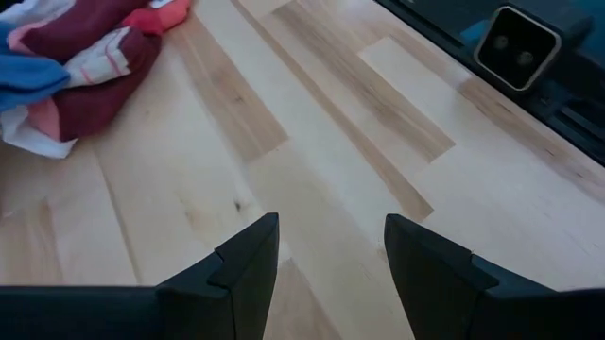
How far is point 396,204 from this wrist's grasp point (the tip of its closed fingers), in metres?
0.094

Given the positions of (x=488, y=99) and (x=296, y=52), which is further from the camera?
(x=296, y=52)

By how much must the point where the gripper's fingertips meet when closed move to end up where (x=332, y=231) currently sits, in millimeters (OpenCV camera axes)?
(6, 17, 80)

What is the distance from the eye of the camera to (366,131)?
21.9 centimetres

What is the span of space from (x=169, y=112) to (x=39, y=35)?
0.124 m

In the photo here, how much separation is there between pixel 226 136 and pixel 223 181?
0.127 feet

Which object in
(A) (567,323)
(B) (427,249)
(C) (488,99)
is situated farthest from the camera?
(C) (488,99)

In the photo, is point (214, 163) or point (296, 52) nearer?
point (214, 163)

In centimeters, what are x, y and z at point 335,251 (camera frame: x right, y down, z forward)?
(1.8, 4.7, 18.3)

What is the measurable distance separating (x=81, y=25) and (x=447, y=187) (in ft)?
1.073

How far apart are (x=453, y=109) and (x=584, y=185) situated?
89 mm

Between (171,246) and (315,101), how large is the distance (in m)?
0.146

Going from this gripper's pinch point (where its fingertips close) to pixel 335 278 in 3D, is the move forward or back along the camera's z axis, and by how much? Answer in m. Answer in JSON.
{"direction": "forward", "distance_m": 0.067}

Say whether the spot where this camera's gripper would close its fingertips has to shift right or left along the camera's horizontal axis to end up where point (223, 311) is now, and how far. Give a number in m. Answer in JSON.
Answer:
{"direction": "left", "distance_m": 0.024}

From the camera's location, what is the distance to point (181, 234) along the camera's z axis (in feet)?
0.663

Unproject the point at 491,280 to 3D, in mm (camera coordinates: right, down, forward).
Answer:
(37, 21, 60)

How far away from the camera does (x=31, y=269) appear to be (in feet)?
0.673

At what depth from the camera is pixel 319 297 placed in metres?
0.173

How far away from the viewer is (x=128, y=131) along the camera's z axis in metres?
0.250

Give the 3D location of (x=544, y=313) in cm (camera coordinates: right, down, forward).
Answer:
(3.4, 2.0, 4.3)

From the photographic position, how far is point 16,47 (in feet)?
0.793

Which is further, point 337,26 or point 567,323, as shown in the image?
point 337,26

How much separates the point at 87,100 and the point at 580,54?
334mm

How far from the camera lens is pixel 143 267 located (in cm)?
19.5

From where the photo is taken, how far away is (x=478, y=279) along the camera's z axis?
6.1cm

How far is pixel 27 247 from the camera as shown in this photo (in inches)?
8.39

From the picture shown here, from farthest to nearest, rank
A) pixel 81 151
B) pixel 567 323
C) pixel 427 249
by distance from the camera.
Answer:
pixel 81 151 > pixel 427 249 > pixel 567 323
